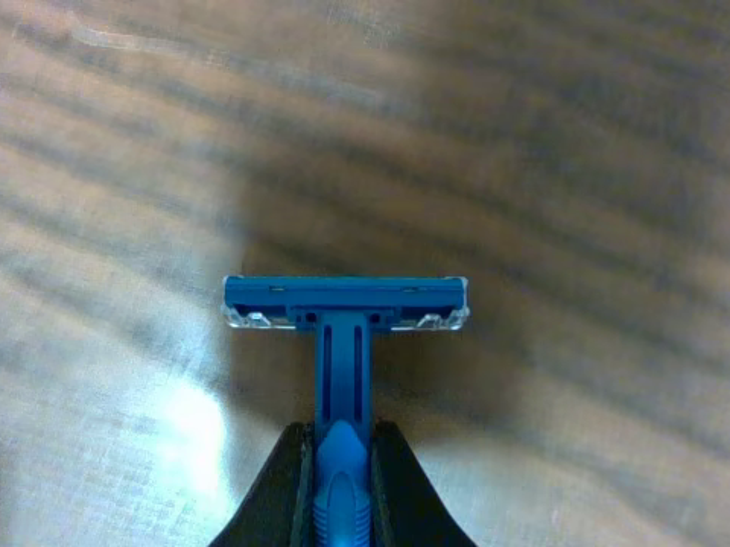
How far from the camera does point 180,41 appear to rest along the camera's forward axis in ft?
0.289

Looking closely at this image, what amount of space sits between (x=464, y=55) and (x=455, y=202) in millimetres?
26

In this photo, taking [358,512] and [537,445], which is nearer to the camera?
[358,512]

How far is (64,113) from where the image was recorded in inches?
3.54

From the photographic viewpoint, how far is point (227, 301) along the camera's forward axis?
0.273ft

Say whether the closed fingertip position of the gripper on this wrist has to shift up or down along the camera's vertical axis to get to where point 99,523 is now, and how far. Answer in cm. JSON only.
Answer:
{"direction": "down", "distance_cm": 2.2}

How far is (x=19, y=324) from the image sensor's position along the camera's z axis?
9.7 centimetres

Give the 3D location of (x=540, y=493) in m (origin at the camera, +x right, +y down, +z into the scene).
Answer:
(0.036, 0.045, 0.103)

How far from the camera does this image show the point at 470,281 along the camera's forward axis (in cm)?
9.5

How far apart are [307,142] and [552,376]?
6.5 cm

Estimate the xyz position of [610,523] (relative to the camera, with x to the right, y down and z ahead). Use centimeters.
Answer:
(5.0, 5.1, 10.4)

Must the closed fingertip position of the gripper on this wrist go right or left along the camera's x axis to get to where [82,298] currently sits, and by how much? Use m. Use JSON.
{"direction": "left", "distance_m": 0.049}

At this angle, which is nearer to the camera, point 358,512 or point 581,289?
point 358,512

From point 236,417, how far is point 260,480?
33 millimetres

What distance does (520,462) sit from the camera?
4.02 inches

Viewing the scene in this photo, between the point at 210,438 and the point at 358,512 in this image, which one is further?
the point at 210,438

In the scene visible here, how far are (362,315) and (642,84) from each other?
64mm

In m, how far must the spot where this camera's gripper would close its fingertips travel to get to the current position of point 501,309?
0.043

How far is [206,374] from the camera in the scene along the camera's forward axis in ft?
0.323

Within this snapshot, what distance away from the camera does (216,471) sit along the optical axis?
102 millimetres

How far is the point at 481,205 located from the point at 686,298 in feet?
0.139

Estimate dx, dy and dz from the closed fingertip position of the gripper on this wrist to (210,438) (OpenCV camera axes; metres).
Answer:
(-0.024, 0.001, 0.006)

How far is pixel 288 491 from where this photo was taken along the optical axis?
2.63 inches

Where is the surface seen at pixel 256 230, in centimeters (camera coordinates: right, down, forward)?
(-2.1, -0.8, 9.4)

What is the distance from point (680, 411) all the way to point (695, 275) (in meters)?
0.027
